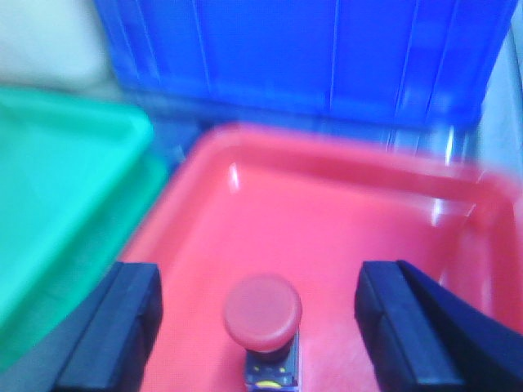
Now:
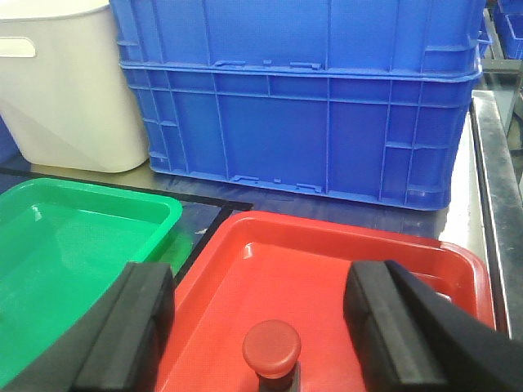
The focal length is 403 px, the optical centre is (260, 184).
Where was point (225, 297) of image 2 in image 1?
[206, 234]
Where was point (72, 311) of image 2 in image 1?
[18, 252]
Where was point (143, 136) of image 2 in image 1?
[103, 36]
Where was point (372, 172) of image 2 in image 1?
[389, 77]
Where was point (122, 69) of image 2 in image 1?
out of view
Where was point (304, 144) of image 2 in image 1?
[304, 41]
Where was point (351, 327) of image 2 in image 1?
on the gripper
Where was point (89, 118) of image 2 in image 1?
[29, 10]
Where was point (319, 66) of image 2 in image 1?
out of view
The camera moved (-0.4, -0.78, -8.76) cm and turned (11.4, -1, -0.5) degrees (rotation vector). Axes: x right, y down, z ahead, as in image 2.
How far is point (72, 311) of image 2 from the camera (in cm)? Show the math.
Same point in image 1: (18, 252)
Lens distortion: small
With the camera's turn undone = (18, 252) rotated by (-11.4, 1, 0.5) degrees = (14, 335)
Shift in x = 14 - 72 = -58 px
Pixels from centre = 14 - 260 = -246 px
Depth = (focal length * move right - pixels from centre * move ahead) / shift = (403 * (-0.4) - (-246) * (-8.76)) / (-58) = (-161.2 - 2154.96) / (-58) = -2316.16 / (-58) = 39.9 cm
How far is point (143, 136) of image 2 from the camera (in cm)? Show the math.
Same point in image 1: (103, 36)
Lens distortion: small
With the camera's turn undone = (103, 36) rotated by (-11.4, 1, 0.5) degrees = (120, 121)
Shift in x = 120 - 143 = -23 px
Pixels from centre = 120 - 260 = -140 px
Depth = (focal length * move right - pixels from centre * move ahead) / shift = (403 * (-0.4) - (-140) * (-8.76)) / (-23) = (-161.2 - 1226.4) / (-23) = -1387.6 / (-23) = 60.3 cm
